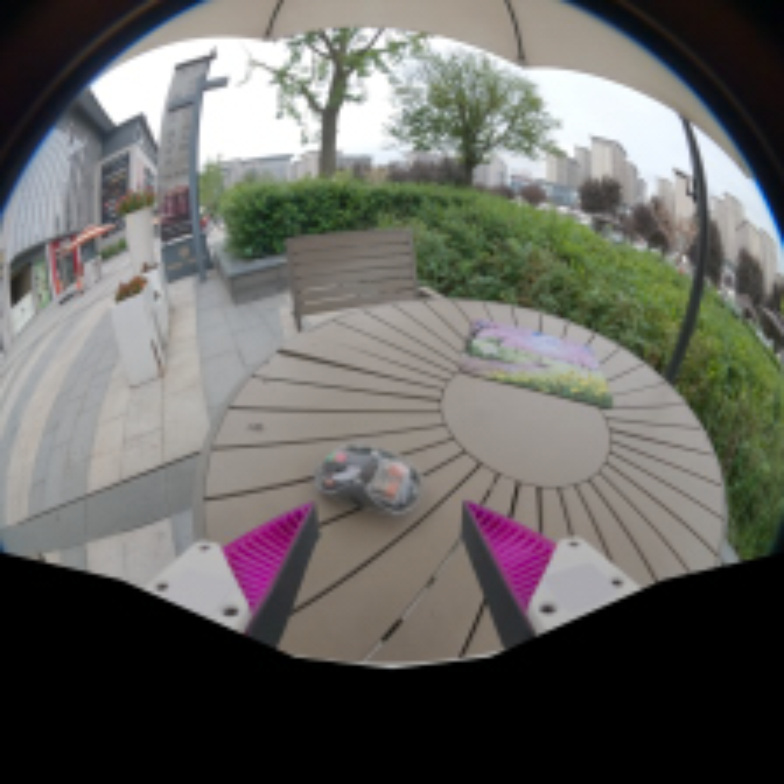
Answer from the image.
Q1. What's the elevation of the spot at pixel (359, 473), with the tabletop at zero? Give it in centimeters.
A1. 2.7

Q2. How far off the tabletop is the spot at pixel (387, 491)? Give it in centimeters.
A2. 2.3

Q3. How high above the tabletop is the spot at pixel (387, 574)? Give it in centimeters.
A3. 0.0

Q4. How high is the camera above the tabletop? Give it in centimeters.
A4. 24.9

